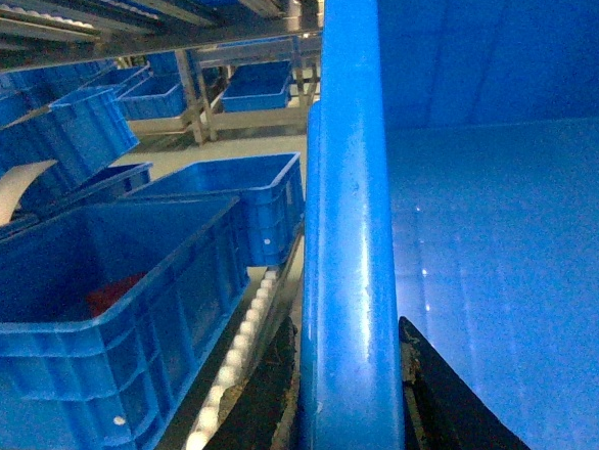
I'd like to know the distance between the surface at [506, 401] and the surface at [322, 327]. Give it in cm. Number only.
Answer: 17.3
The surface at [597, 176] to the surface at [336, 160], how far? Give it in cm. Number only.
Answer: 27.3
I'd like the distance from the camera to the surface at [597, 176]. Give it in cm. Number only.
Answer: 28.3
